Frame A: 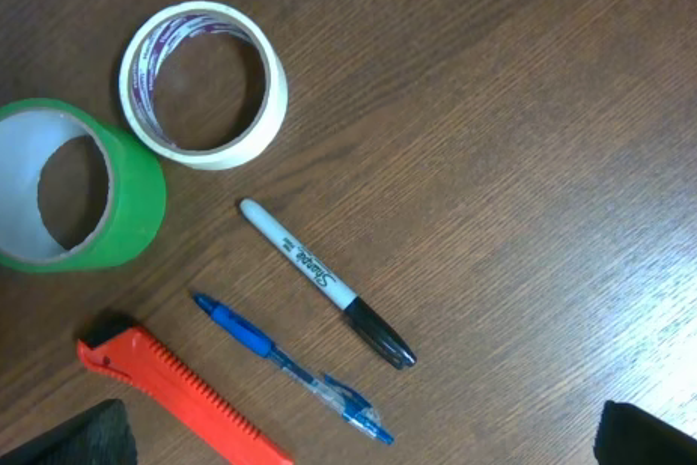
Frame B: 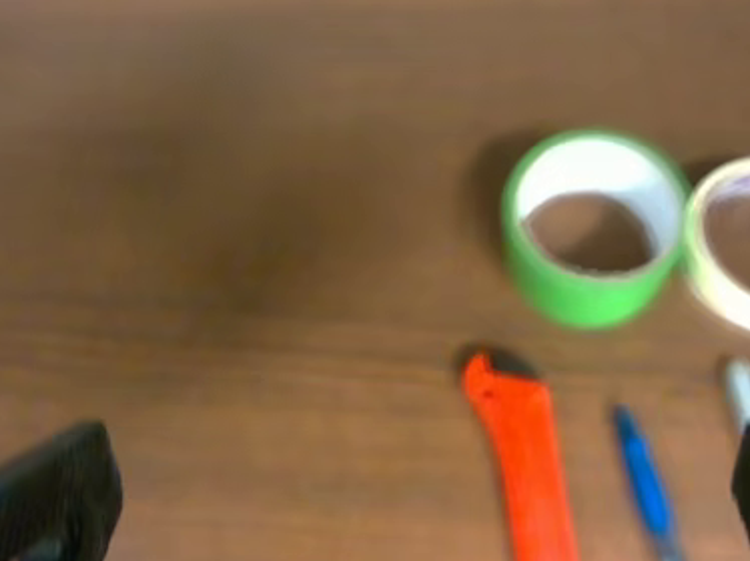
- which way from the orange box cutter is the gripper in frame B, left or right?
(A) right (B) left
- B
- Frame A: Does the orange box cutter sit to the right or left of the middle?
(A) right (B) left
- B
